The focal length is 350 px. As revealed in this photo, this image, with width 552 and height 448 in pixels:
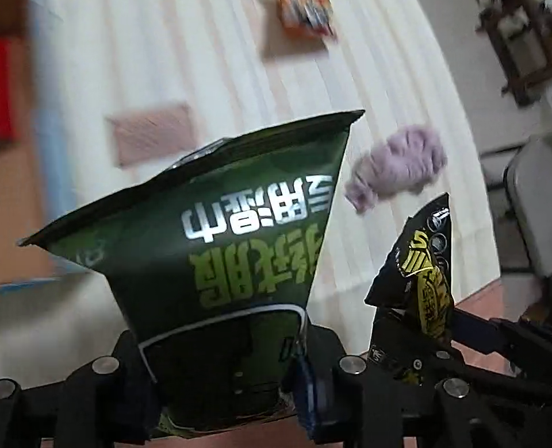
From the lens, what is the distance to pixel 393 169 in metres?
0.346

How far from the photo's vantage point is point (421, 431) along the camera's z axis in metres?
0.067

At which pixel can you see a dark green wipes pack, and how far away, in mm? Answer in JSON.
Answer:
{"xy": [223, 252], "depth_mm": 65}

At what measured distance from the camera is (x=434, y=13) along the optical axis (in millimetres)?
1399

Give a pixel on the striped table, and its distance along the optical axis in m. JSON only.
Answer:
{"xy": [166, 45], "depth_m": 0.298}

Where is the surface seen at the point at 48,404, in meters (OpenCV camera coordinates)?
(-0.049, 0.042, 0.060)

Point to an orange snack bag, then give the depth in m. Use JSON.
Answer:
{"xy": [301, 2], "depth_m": 0.303}

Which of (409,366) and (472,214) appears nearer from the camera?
(409,366)

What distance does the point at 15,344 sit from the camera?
23.9cm

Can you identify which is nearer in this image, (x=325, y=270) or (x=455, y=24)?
(x=325, y=270)

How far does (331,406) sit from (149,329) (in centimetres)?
4.3

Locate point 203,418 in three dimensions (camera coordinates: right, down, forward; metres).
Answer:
(-0.017, 0.052, 0.082)

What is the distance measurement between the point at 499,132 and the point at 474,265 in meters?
1.466

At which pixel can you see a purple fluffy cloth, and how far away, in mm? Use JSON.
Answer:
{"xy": [396, 166], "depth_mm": 346}

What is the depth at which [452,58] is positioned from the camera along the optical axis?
139.7 centimetres

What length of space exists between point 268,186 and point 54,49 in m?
0.327

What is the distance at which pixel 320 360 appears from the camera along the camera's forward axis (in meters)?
0.083

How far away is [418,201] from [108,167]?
1.057ft

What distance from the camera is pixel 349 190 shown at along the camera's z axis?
0.349 meters

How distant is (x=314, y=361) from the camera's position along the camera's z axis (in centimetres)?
8.3

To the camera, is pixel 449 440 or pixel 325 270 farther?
pixel 325 270
